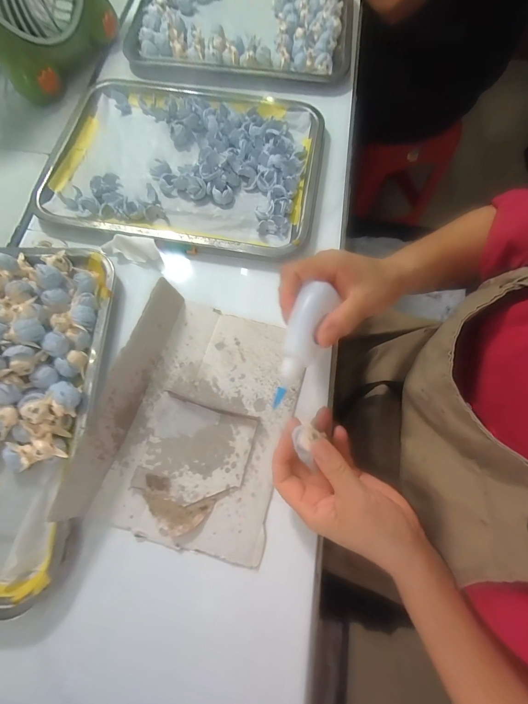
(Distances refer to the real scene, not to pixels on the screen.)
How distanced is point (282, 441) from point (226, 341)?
5.09 inches

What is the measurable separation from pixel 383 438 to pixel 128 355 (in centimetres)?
29.5

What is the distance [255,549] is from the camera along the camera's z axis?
26.9cm

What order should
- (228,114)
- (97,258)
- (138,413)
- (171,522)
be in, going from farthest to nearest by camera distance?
(228,114)
(97,258)
(138,413)
(171,522)

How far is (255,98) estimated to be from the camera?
0.433 m

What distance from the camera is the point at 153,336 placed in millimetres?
308

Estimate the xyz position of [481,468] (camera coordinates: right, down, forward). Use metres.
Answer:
(0.152, 0.082, 0.208)

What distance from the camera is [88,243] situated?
370 millimetres

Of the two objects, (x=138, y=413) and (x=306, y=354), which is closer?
(x=306, y=354)

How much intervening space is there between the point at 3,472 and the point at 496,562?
407 mm

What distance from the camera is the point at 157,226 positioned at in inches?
14.65

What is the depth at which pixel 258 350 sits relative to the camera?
1.082 ft

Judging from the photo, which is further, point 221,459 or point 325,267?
point 221,459

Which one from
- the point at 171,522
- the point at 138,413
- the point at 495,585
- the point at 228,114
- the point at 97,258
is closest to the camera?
the point at 495,585

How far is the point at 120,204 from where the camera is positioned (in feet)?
1.231

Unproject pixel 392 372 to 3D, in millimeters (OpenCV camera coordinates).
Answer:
(166, 26, 384)

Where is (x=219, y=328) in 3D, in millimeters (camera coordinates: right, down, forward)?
(-50, -26, 336)

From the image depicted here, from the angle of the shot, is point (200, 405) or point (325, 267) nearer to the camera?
point (325, 267)

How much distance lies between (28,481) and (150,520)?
0.418 ft

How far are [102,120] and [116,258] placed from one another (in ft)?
0.760

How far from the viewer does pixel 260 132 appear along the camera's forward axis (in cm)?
39.7

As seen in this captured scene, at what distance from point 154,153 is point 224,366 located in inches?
12.55

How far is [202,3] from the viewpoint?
52.0 cm
